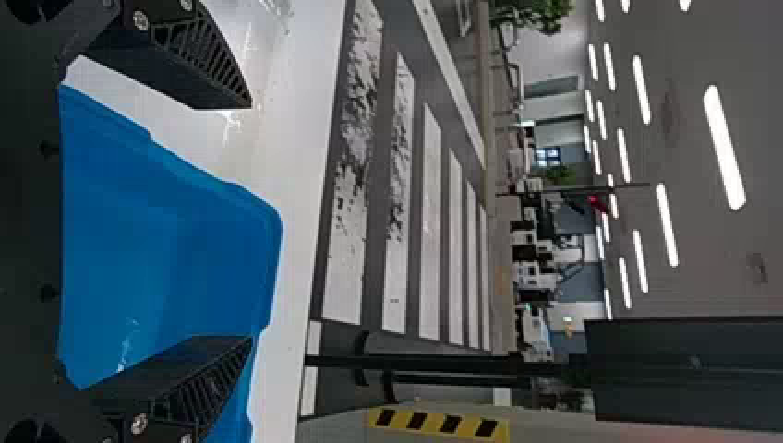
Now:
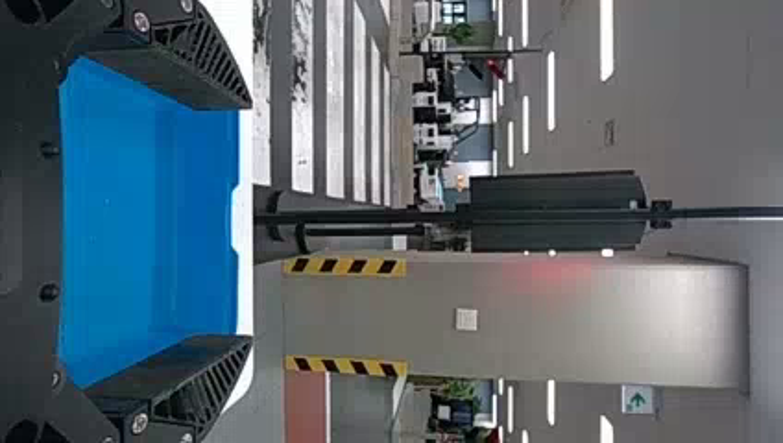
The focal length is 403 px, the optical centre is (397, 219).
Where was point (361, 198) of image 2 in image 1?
[457, 340]
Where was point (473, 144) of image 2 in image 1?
[580, 283]
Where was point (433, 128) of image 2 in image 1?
[533, 266]
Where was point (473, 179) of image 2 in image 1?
[589, 324]
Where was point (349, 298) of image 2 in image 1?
out of view
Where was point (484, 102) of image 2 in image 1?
[588, 239]
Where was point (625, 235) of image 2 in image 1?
out of view
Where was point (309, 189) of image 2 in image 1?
[401, 329]
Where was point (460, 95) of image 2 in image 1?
[561, 232]
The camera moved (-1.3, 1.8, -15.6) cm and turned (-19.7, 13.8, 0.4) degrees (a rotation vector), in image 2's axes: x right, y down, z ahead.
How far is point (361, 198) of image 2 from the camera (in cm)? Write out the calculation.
In image 1: (457, 340)
Lens distortion: small
Without the rotation = (457, 340) rotated by (19.7, -13.8, -0.4) degrees = (358, 197)
Disparity in x = 358 - 361 = -3 px, too small to triangulate
Depth ≈ 474.4 cm
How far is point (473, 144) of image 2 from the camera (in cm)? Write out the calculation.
In image 1: (580, 283)
Lens distortion: small
Without the rotation = (580, 283) rotated by (19.7, -13.8, -0.4) degrees = (472, 142)
Disparity in y = 142 - 144 = -2 px, too small to triangulate
Depth ≈ 956.3 cm
